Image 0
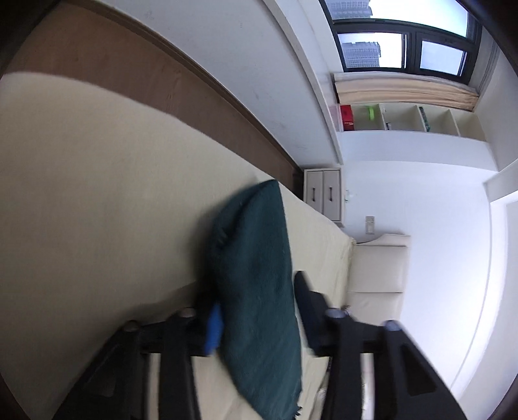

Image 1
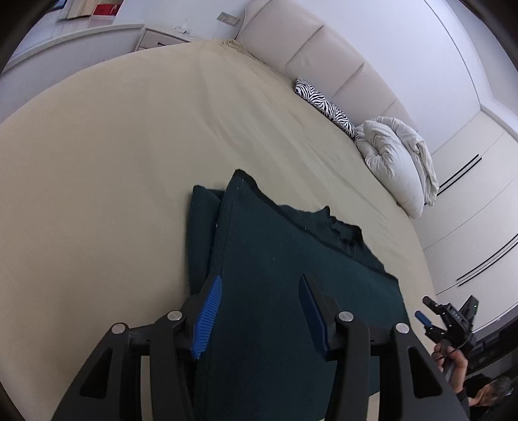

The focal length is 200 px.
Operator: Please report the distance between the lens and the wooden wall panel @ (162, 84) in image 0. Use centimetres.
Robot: 70.4
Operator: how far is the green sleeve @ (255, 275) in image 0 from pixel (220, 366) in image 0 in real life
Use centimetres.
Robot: 8.4
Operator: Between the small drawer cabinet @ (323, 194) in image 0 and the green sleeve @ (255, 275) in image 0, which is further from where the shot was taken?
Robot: small drawer cabinet
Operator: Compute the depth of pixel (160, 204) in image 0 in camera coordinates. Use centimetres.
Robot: 8.4
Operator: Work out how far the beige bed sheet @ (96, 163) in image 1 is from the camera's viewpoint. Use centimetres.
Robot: 13.8
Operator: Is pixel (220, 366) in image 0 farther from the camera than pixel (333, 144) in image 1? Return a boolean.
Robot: false
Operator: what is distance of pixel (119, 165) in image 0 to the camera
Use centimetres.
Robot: 6.3
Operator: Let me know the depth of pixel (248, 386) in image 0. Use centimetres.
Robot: 11.4
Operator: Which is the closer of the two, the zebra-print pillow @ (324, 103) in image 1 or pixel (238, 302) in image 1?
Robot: pixel (238, 302) in image 1
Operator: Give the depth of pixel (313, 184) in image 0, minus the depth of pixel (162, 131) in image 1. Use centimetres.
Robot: 182.9
